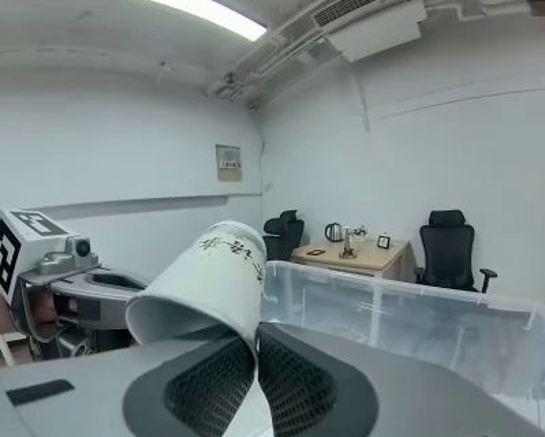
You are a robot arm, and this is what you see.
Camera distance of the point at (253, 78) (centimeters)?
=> 249
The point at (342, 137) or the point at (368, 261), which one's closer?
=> point at (368, 261)
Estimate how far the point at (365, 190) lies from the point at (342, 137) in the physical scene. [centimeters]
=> 74
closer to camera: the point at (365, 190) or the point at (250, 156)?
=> point at (365, 190)
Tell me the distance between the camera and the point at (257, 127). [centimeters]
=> 336
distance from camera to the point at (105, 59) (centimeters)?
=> 151
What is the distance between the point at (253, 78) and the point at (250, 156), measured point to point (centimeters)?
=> 119
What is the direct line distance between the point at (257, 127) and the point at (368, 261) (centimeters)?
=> 283
